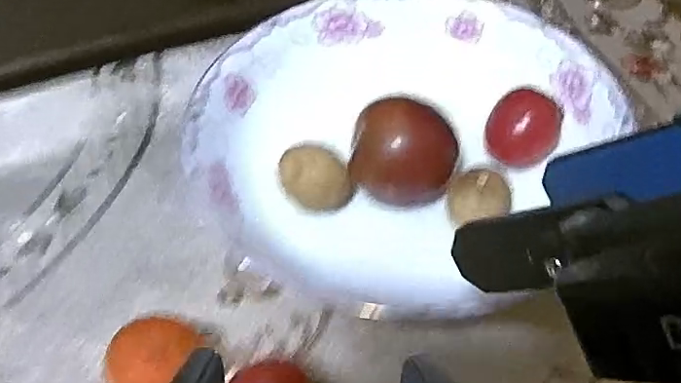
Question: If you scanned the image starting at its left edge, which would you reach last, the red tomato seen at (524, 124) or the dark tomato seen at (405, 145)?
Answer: the red tomato

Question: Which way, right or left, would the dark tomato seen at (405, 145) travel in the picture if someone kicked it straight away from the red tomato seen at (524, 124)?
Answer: left

